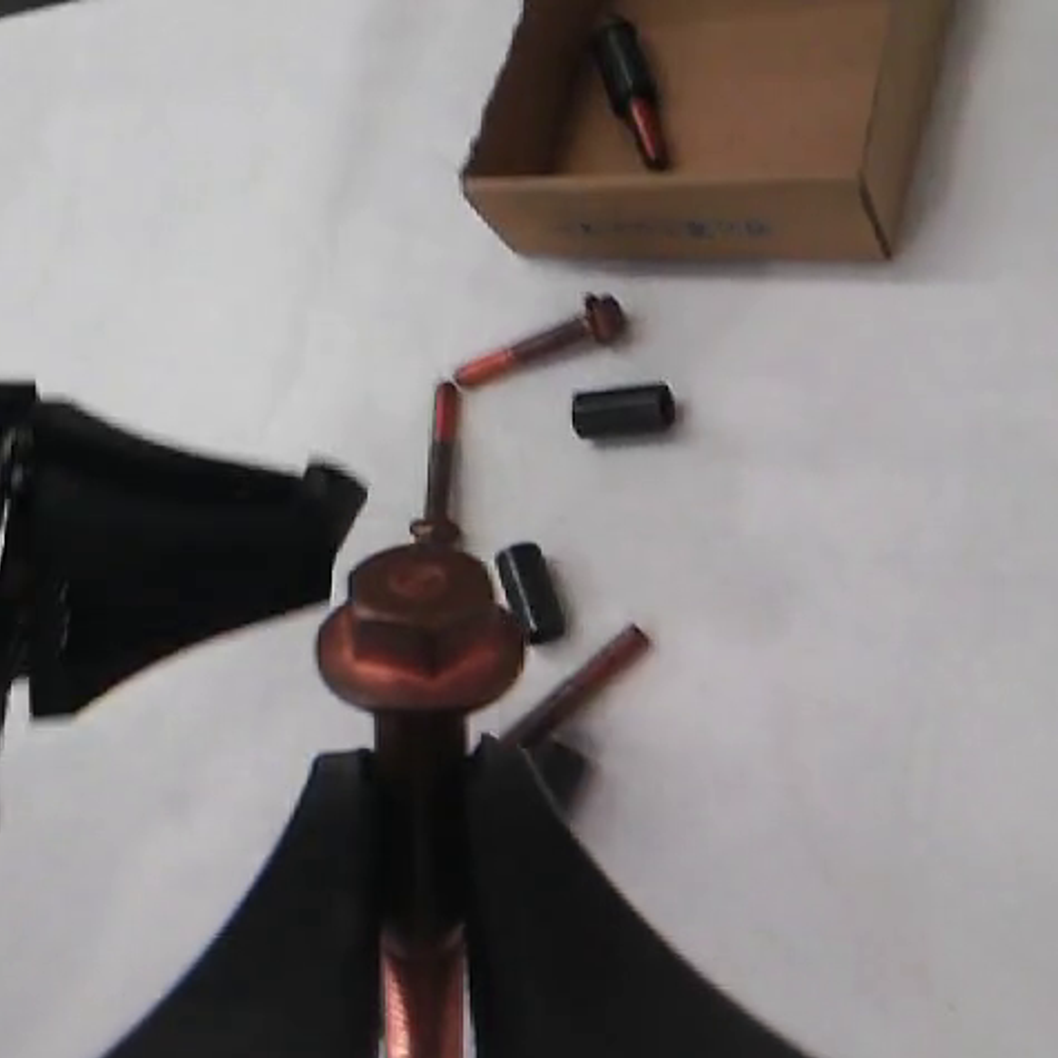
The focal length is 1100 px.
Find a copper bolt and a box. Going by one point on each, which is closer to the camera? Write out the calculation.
Copper bolt: pixel (422, 635), depth ≈ 9.0 cm
Box: pixel (693, 212), depth ≈ 35.4 cm
Depths: 9.0 < 35.4
Closer: copper bolt
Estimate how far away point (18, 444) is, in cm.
23.3
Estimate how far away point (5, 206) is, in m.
0.652
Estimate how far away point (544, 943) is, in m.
0.079
